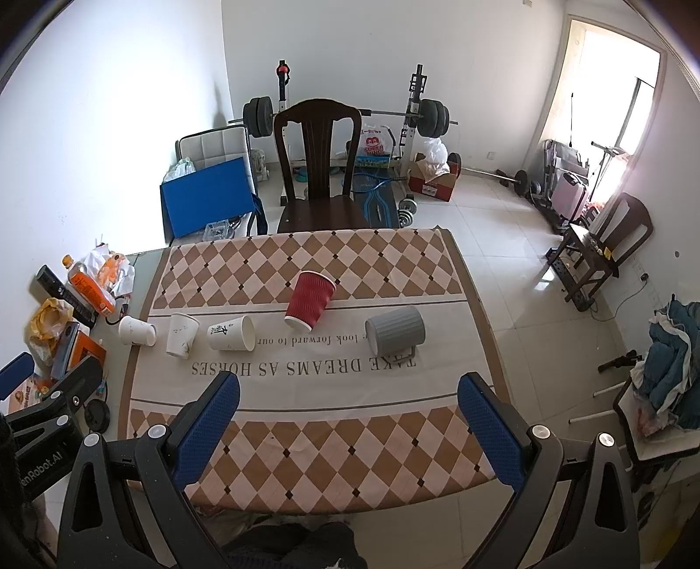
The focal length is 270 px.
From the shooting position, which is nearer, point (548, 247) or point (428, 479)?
point (428, 479)

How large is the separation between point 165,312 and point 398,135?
2.342 metres

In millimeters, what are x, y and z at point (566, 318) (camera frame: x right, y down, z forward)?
(1621, 155, 1496)

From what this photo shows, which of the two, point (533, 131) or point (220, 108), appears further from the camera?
point (533, 131)

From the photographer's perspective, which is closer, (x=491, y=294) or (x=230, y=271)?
(x=230, y=271)

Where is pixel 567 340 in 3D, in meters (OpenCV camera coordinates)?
(1.536, 0.299, 1.393)

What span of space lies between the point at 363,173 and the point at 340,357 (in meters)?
1.748

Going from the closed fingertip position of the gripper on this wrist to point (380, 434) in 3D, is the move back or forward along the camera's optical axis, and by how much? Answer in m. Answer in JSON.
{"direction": "forward", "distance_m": 0.337}

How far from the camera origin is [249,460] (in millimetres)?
424

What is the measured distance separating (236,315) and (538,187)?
124.67 inches

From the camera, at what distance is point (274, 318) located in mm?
604

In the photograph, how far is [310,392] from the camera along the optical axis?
20.15 inches

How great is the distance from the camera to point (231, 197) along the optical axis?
3.884 feet

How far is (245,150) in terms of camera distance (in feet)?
3.860

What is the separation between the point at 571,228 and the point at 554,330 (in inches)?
32.02

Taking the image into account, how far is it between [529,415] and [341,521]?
1102 millimetres

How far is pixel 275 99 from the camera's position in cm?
177.7

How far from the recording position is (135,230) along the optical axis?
85.1 cm

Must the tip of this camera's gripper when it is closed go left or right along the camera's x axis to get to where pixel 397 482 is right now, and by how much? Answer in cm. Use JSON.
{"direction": "right", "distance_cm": 9.4}

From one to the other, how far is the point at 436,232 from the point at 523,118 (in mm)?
2476

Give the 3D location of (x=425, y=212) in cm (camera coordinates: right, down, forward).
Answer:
(63.6, -68.6, 203.1)

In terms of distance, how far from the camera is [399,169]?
219.3 centimetres

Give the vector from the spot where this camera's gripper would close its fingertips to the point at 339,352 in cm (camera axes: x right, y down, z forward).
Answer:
(-1.7, 7.9, 43.4)

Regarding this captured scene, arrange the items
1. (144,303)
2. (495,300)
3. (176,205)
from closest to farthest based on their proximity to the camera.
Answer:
(144,303), (176,205), (495,300)

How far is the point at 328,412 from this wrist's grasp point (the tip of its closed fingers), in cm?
40.8

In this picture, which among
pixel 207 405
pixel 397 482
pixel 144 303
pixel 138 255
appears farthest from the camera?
pixel 138 255

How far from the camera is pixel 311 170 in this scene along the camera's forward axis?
1274mm
